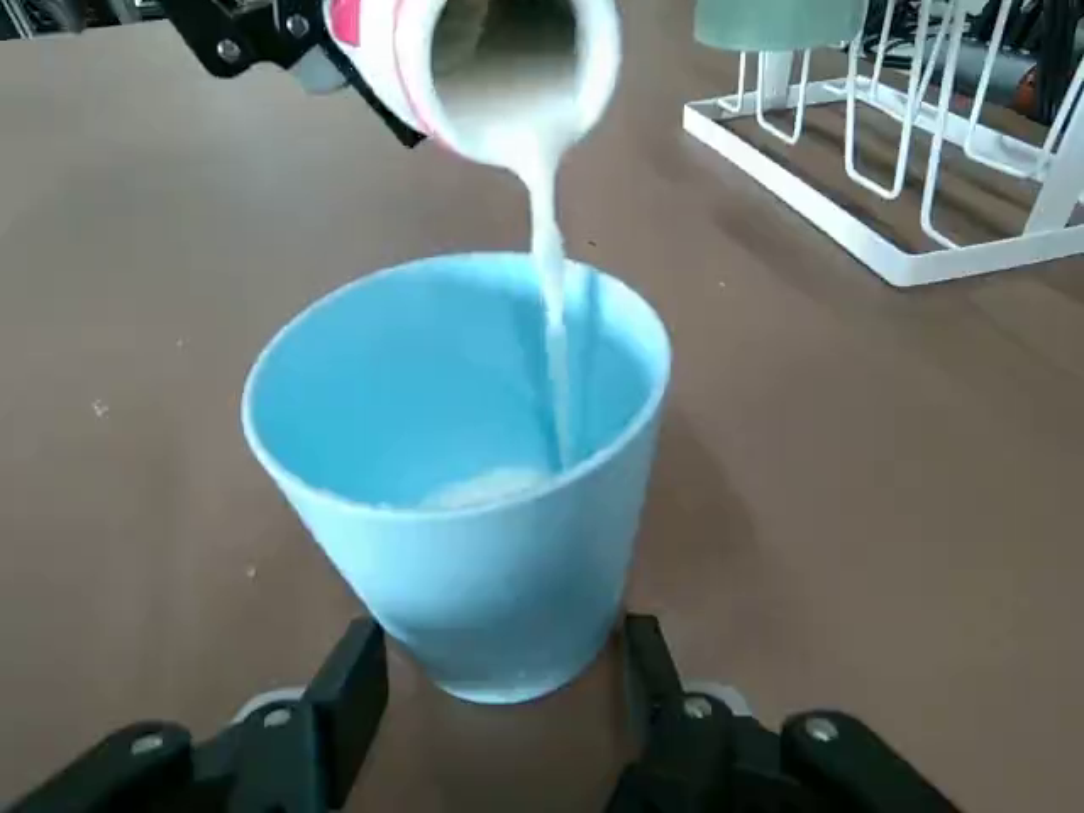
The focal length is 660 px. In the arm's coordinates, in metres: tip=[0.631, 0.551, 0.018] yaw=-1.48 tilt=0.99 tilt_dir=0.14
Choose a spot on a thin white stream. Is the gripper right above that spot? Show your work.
Thin white stream: at (546, 288)
Spot straight below the gripper: (513, 661)
Offset right in the image ≈ 0.015 m
Offset up in the image ≈ 0.032 m
Image right, in the arm's axes = (cos(yaw), sin(yaw)) = (cos(-1.48), sin(-1.48)) = (0.091, -0.996)
Image up, in the arm's axes = (-sin(yaw), cos(yaw)) = (0.996, 0.091)
Move = offset right · image right + offset up · image up = 0.015 · (0.091, -0.996) + 0.032 · (0.996, 0.091) = (0.033, -0.012) m
Goal = tip + move = (0.631, 0.551) + (0.033, -0.012) = (0.664, 0.539) m
Distance to move = √(0.033² + (-0.012)²) = 0.035 m
Lined up (within 0.02 m)? 0.035 ≥ 0.02, so no
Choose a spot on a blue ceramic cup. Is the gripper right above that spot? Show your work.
Blue ceramic cup: at (459, 492)
Spot straight below the gripper: (513, 661)
Offset right in the image ≈ -0.013 m
Offset up in the image ≈ 0.036 m
Image right, in the arm's axes = (cos(yaw), sin(yaw)) = (cos(-1.48), sin(-1.48)) = (0.091, -0.996)
Image up, in the arm's axes = (-sin(yaw), cos(yaw)) = (0.996, 0.091)
Move = offset right · image right + offset up · image up = -0.013 · (0.091, -0.996) + 0.036 · (0.996, 0.091) = (0.035, 0.016) m
Goal = tip + move = (0.631, 0.551) + (0.035, 0.016) = (0.666, 0.567) m
Distance to move = √(0.035² + 0.016²) = 0.038 m
Lined up (within 0.02 m)? 0.038 ≥ 0.02, so no
